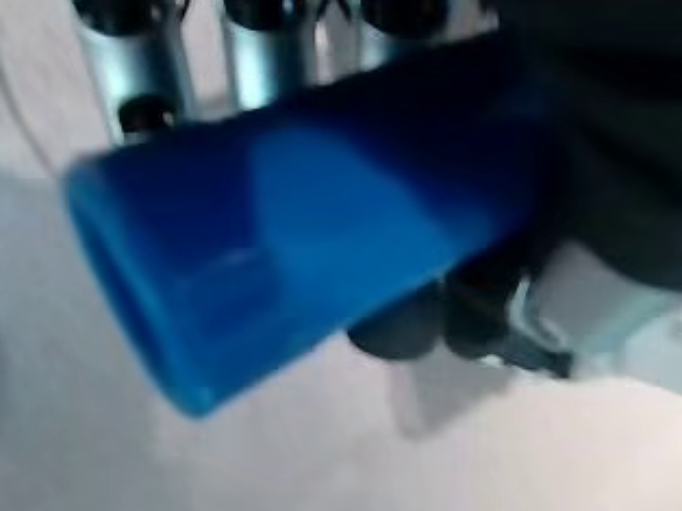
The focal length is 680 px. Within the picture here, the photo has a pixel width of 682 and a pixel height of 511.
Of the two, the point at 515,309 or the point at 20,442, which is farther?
the point at 20,442

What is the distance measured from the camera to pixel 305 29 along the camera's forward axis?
0.423ft

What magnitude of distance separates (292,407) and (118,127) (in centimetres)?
41.9

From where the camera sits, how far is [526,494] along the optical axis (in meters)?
0.67

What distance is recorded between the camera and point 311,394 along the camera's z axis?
0.53 metres

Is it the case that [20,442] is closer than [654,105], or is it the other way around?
[654,105]

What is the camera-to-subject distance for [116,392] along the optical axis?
0.46 meters

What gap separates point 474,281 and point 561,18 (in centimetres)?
6.4

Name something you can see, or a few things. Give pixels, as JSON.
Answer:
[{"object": "blue crank handle", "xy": [307, 222]}]

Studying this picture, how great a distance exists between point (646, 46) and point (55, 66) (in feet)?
1.41

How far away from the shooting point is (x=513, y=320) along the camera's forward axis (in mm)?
127

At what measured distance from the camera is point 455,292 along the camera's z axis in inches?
5.08

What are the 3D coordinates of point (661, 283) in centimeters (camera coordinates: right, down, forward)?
(4.5, 0.4, 9.7)

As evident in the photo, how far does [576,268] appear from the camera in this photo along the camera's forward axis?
0.352 ft

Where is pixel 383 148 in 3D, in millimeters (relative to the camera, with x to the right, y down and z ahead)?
(7, -16, 109)

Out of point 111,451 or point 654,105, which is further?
point 111,451

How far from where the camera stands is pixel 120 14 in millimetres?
116

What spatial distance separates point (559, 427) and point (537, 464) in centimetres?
4.5
